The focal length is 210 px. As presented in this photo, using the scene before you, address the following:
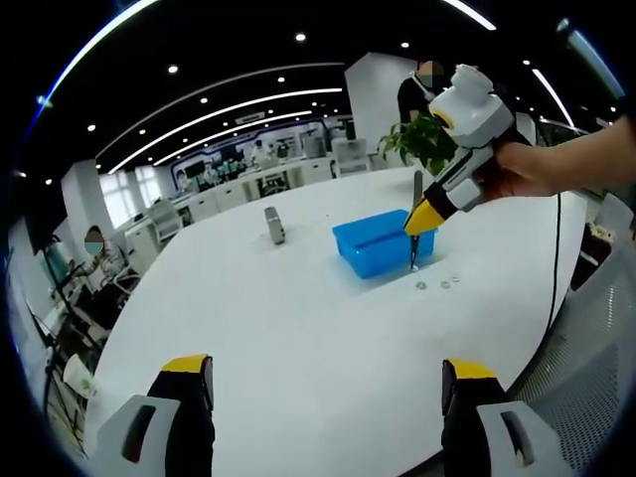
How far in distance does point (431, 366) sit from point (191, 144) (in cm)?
628.5

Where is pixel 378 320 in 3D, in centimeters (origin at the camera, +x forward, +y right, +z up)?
(26.0, 6.3, -8.0)

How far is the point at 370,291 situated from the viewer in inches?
12.20

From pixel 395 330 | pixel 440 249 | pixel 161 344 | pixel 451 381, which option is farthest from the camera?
pixel 440 249

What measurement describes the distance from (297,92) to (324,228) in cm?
477.5

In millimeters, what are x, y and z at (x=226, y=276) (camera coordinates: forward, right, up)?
(420, -227, -39)

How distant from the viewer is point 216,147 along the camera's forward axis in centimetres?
436.3

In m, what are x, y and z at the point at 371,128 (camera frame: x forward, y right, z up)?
(2.891, 0.672, 2.111)

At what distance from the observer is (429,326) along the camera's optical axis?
0.23 meters

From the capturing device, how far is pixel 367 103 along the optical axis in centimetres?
266.4

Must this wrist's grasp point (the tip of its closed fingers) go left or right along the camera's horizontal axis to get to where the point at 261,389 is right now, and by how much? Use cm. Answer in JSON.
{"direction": "left", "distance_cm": 8.0}

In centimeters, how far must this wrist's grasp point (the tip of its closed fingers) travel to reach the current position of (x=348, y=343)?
13.1

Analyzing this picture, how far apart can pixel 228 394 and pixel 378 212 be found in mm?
551

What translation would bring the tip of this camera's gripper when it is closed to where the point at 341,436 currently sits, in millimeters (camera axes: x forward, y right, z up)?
(26, 7, -105)

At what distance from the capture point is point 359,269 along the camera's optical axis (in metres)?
0.33

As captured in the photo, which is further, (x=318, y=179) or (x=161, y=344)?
(x=318, y=179)

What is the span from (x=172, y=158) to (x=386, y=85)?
550.1 centimetres

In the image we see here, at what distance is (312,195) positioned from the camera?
0.88 m

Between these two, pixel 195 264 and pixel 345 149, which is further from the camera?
pixel 345 149

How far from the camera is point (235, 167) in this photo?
15.025 ft

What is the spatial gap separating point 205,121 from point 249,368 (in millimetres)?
5741

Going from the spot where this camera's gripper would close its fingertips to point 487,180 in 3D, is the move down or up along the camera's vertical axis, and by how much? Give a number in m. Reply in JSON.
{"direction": "up", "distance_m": 0.138}

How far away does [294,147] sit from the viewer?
189.00 inches

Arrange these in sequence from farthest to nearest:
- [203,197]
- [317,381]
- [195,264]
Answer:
[203,197], [195,264], [317,381]

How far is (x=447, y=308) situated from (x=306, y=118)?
19.047 feet

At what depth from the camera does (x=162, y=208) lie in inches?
81.62

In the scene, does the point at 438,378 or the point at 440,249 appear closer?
the point at 438,378
